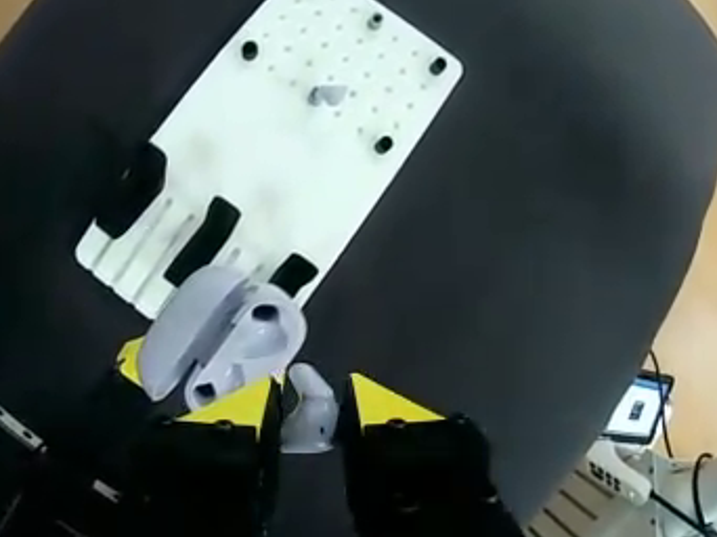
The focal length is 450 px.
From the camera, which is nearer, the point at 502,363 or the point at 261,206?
the point at 261,206

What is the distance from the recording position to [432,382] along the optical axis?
34.1cm

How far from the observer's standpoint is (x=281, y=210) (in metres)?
0.303

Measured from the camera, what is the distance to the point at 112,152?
282mm

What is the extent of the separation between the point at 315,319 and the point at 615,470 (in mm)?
463

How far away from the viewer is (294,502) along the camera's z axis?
326 mm

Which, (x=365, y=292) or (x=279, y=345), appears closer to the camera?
(x=279, y=345)

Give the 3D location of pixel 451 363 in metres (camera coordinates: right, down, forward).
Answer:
(0.074, 0.077, 0.343)

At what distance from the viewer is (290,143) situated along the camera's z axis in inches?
11.86

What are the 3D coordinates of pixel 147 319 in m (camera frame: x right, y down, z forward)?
(-0.152, 0.040, 0.296)

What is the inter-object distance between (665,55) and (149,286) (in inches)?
22.64

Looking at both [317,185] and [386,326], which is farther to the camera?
[386,326]

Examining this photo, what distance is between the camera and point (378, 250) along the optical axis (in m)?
0.324

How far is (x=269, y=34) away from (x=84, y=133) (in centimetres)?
16.0

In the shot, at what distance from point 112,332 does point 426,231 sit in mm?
248

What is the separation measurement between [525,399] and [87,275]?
0.371 metres

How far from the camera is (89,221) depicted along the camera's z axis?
283 mm

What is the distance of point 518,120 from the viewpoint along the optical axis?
1.120 ft

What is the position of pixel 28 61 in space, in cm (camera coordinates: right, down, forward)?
(-27.0, -16.3, 25.9)

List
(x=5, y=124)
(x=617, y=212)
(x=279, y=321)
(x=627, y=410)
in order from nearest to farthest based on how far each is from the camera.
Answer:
(x=279, y=321), (x=5, y=124), (x=617, y=212), (x=627, y=410)

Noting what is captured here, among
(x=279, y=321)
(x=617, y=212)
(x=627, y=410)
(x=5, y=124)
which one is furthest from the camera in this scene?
(x=627, y=410)

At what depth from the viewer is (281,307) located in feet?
0.443

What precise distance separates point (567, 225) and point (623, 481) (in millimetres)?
364
